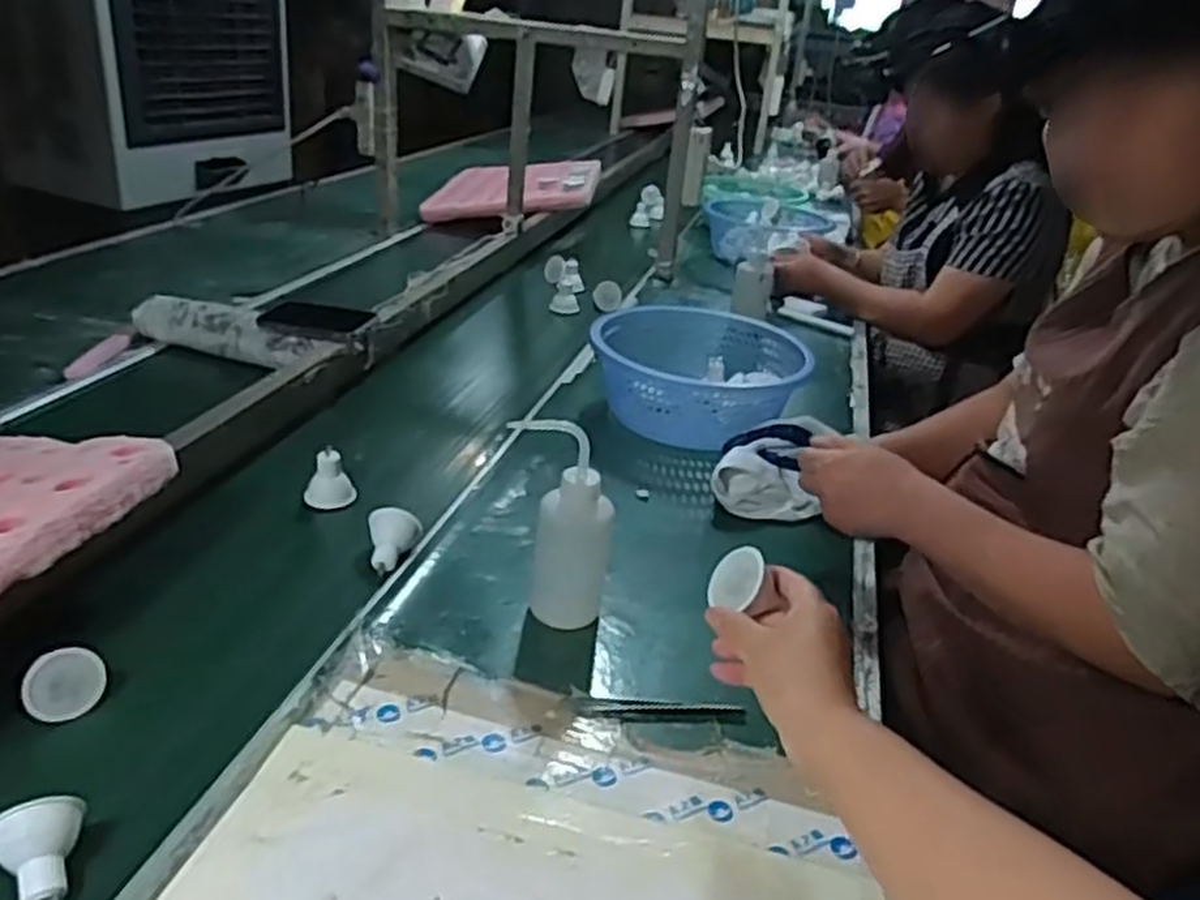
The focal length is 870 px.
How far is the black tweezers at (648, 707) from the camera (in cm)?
64.6
